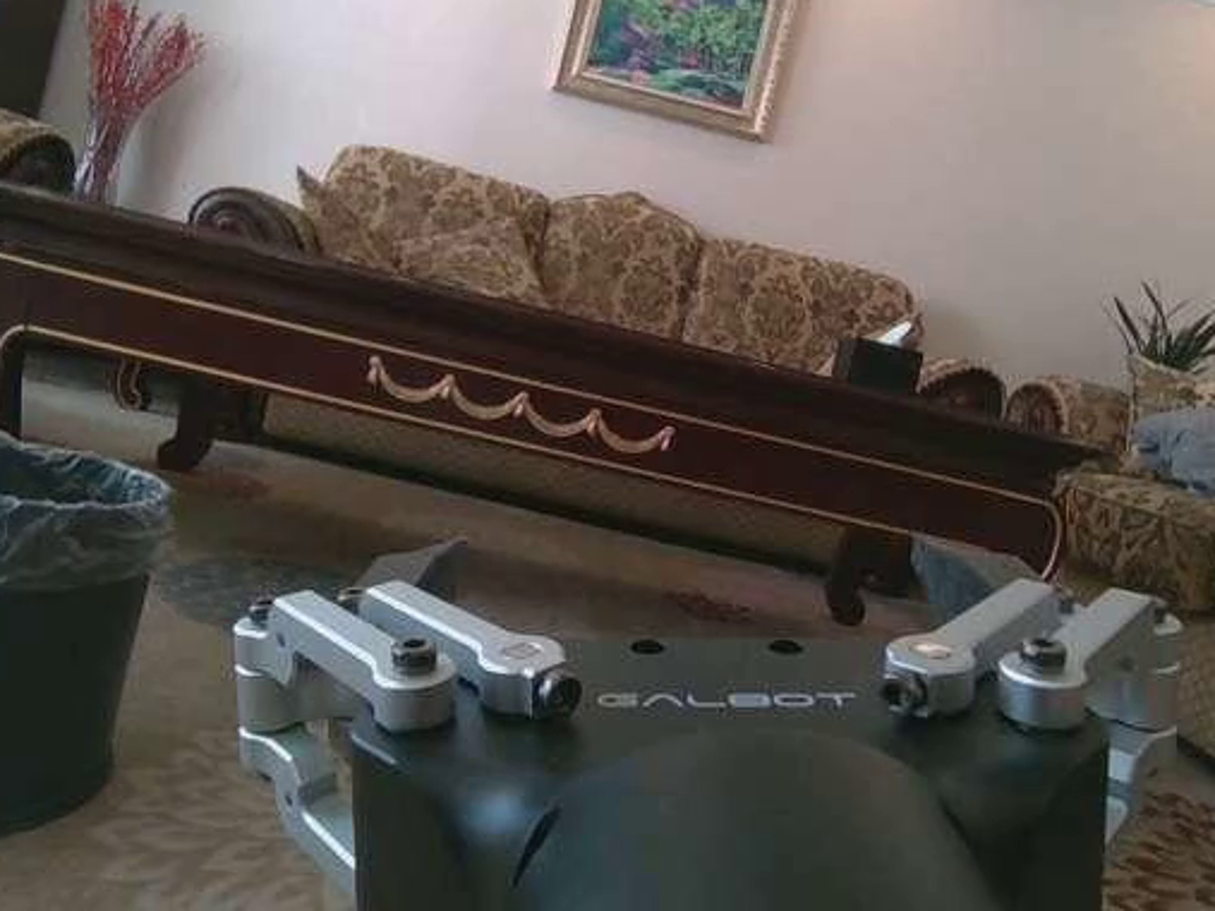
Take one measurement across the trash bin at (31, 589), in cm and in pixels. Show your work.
True size ≈ 32.6 cm
Edges: (31, 447), (31, 825)
Apparent size = 825 - 447 = 378 px
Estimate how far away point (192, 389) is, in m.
2.047
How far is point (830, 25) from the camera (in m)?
3.481
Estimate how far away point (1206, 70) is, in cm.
355.2
